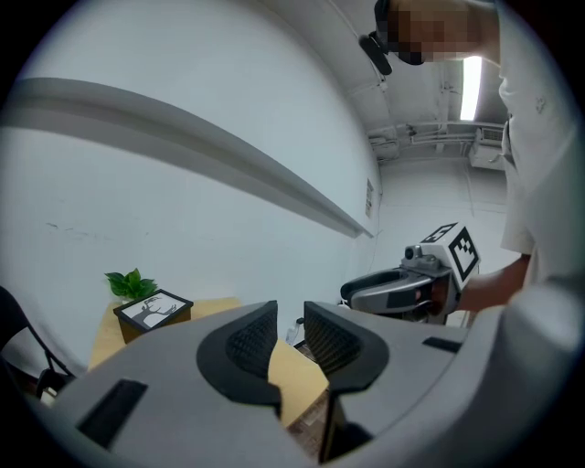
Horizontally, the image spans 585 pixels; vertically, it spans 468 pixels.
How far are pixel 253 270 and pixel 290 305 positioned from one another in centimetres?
51.4

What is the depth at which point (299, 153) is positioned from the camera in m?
0.76

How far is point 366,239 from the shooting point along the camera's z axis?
2.24m

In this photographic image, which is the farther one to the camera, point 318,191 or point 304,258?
point 304,258

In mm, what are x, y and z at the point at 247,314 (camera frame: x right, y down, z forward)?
(-30, 56, 84)

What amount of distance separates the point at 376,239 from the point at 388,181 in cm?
129.6

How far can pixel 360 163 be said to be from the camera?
1621 mm

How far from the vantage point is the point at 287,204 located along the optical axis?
3.094 feet

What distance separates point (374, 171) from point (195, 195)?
2793 mm

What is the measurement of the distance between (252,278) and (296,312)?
2.044 ft

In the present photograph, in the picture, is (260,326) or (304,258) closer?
(260,326)

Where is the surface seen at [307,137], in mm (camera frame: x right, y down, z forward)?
(108, -638, 806)

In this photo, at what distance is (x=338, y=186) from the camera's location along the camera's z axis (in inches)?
45.22

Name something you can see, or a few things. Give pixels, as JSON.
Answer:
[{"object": "green leafy plant", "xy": [129, 285]}]

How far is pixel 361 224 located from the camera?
170.0 centimetres

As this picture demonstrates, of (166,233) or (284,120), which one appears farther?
(284,120)

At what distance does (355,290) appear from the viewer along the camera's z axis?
0.19m

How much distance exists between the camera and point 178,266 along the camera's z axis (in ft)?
1.64
